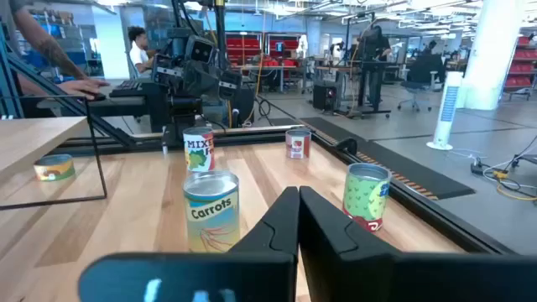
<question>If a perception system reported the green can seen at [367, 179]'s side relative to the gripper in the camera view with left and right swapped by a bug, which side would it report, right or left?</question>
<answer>Left.</answer>
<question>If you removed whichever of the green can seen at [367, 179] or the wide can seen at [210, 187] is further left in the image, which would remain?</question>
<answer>The green can.</answer>
